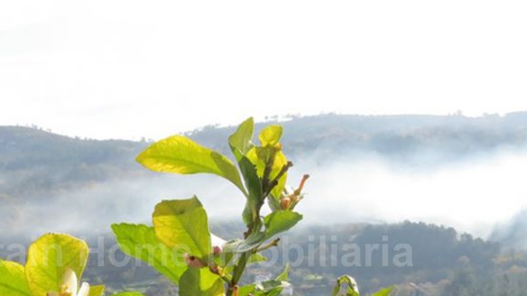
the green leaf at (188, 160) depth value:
69.4 centimetres
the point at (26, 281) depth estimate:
69.6 centimetres
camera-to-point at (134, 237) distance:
69.7 centimetres
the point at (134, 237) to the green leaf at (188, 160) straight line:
7.1 centimetres
